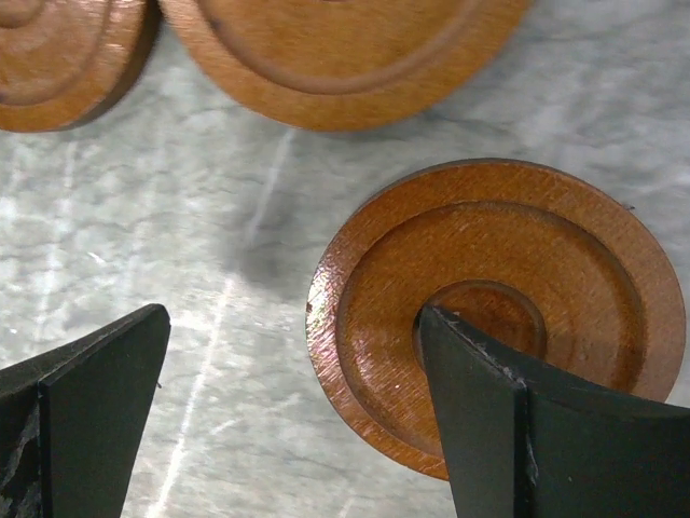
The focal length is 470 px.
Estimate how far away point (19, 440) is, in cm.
7.6
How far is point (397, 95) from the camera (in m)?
0.128
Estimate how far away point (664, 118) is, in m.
0.123
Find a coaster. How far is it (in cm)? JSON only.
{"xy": [495, 240], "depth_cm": 13.6}
